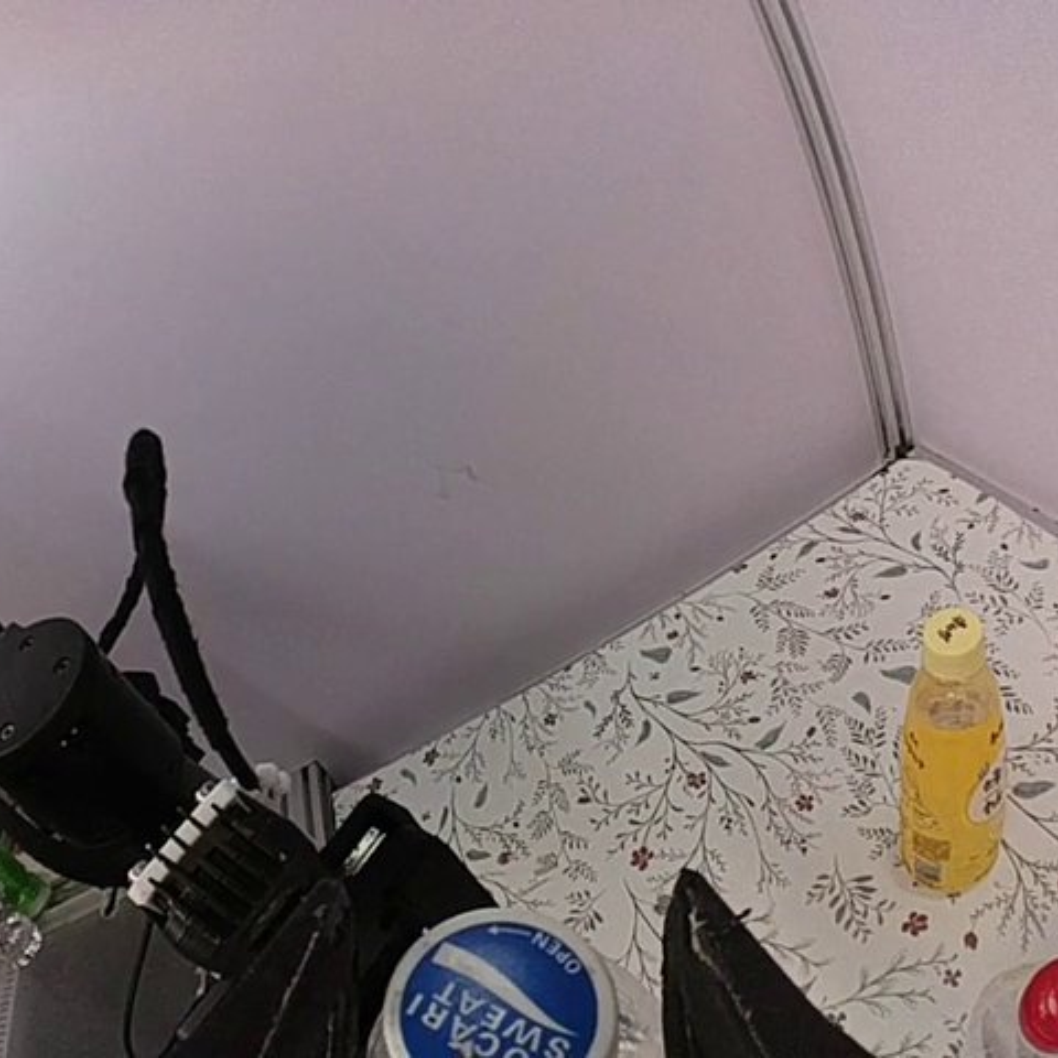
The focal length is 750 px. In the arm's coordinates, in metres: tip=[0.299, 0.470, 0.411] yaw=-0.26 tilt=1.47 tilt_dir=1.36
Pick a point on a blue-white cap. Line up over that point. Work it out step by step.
Blue-white cap: at (501, 981)
Going straight down, the gripper lands at: (506, 910)
Error right in the picture ≈ 0.000 m
Error up in the picture ≈ -0.012 m
Picture right, in the arm's axes = (cos(yaw), sin(yaw)) = (cos(-0.26), sin(-0.26)) = (0.966, -0.257)
Picture up, in the arm's axes = (-sin(yaw), cos(yaw)) = (0.257, 0.966)
Move = error right × picture right + error up × picture up = 0.000 × (0.966, -0.257) + (-0.012) × (0.257, 0.966) = (-0.003, -0.012) m
New position = tip + move = (0.299, 0.470) + (-0.003, -0.012) = (0.296, 0.458) m
Length of the move = √((-0.003)² + (-0.012)²) = 0.012 m
Lined up before moving (within 0.02 m)? 0.012 < 0.02, so yes
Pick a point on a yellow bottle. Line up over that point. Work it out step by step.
Yellow bottle: at (951, 739)
Going straight down, the gripper lands at: (506, 910)
Error right in the picture ≈ 0.130 m
Error up in the picture ≈ 0.154 m
Picture right, in the arm's axes = (cos(yaw), sin(yaw)) = (cos(-0.26), sin(-0.26)) = (0.966, -0.257)
Picture up, in the arm's axes = (-sin(yaw), cos(yaw)) = (0.257, 0.966)
Move = error right × picture right + error up × picture up = 0.130 × (0.966, -0.257) + 0.154 × (0.257, 0.966) = (0.165, 0.115) m
New position = tip + move = (0.299, 0.470) + (0.165, 0.115) = (0.464, 0.585) m
Length of the move = √(0.165² + 0.115²) = 0.201 m
Lined up before moving (within 0.02 m)? 0.201 ≥ 0.02, so no
